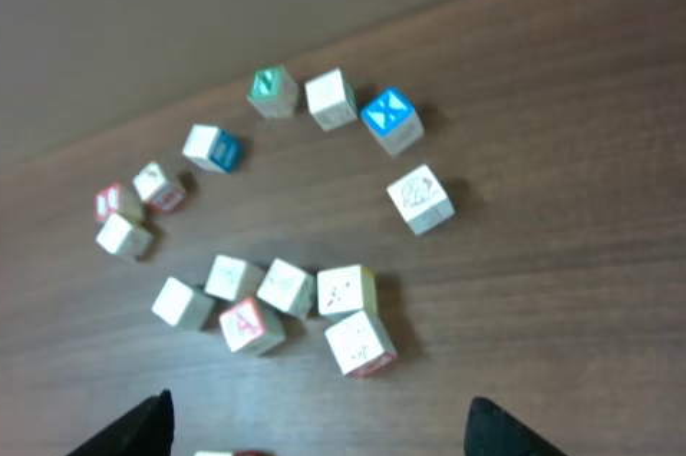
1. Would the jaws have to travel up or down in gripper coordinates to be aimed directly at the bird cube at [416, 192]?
down
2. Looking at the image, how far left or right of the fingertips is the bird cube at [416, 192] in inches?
right 2.4
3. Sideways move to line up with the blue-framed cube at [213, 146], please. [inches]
left 3.7
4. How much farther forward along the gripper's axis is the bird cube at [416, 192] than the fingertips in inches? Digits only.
8.6
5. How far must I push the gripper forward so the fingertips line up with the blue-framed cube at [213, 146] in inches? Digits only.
12.9
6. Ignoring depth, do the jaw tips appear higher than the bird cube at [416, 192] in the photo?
no
